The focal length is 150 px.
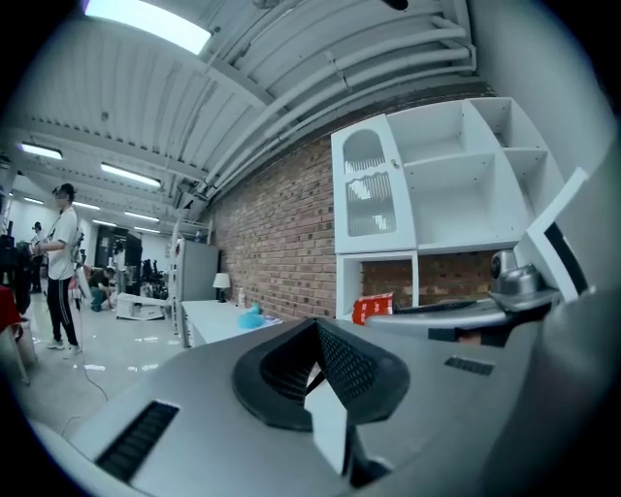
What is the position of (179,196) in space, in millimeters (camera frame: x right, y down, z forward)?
(-2904, -1082, 2452)

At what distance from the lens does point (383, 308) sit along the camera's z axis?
0.122 metres

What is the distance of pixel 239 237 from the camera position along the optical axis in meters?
1.771

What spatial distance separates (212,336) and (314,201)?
1187 mm

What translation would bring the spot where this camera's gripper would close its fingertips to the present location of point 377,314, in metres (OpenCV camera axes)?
(0.051, 0.009, 0.010)

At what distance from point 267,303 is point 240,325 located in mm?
350

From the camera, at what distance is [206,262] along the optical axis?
5.997 ft

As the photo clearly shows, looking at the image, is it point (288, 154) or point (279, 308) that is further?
point (288, 154)

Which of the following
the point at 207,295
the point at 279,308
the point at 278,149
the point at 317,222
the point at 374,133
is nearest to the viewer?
the point at 374,133

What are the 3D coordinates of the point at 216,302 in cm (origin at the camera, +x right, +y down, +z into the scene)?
(-119.0, 69.8, 157.3)

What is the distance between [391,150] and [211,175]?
236.6 centimetres

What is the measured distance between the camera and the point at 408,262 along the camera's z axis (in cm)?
68.2

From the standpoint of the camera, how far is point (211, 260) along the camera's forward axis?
1889 millimetres

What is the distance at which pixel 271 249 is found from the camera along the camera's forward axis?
1.338 meters

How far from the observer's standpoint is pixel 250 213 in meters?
1.671

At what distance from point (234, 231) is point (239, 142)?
3.702ft

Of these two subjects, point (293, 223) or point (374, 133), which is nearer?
point (374, 133)

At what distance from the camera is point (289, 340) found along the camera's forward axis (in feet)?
0.248

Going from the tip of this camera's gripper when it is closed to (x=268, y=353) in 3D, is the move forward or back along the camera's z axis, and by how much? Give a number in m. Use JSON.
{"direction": "back", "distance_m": 0.053}

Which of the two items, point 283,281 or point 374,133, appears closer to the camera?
point 374,133

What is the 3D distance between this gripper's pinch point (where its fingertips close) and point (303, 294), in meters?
0.997

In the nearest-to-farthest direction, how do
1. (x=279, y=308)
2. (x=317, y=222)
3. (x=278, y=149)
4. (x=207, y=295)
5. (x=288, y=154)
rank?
(x=317, y=222), (x=279, y=308), (x=288, y=154), (x=278, y=149), (x=207, y=295)

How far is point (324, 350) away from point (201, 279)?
2.306 meters

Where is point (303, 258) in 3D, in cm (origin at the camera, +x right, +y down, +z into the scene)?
(-7.2, 9.4, 110.0)

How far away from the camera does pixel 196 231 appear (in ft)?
7.337

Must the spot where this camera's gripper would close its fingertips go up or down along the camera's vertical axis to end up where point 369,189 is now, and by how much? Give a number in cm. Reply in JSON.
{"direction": "up", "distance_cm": 27.8}

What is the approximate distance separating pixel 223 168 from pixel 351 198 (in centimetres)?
230.2
